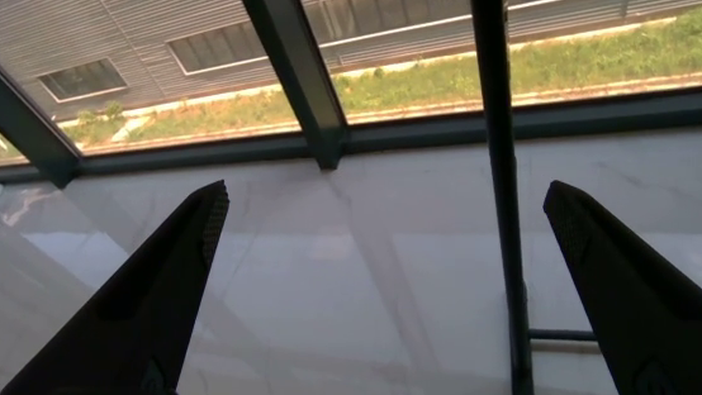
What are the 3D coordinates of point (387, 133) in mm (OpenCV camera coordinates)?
(46, -79, 519)

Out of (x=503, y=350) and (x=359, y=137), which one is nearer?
(x=503, y=350)

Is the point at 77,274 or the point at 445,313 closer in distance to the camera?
the point at 445,313

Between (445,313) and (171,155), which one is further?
(171,155)

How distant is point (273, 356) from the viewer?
0.36 metres

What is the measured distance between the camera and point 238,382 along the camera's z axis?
1.154ft

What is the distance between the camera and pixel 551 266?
339 mm

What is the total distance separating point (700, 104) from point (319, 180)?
401 mm

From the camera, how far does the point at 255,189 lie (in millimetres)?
541

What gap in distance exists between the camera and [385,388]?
0.31 metres

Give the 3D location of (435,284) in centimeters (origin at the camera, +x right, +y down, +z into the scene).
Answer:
(7.4, 7.6, 36.0)

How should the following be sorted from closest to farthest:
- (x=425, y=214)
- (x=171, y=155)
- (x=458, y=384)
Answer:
(x=458, y=384) → (x=425, y=214) → (x=171, y=155)

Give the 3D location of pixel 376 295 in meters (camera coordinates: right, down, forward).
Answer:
(0.024, 0.088, 0.371)

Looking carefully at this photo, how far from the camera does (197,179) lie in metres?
0.61

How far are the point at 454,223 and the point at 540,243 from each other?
78 millimetres

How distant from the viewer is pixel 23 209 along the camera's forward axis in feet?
2.31

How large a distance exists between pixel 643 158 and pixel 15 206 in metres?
0.93

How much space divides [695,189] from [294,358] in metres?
0.38

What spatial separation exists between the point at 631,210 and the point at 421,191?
19.0cm

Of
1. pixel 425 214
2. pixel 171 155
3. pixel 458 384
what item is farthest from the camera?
pixel 171 155

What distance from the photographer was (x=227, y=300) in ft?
1.38

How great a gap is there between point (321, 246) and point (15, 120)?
1.993ft

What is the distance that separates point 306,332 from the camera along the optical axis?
1.205 ft
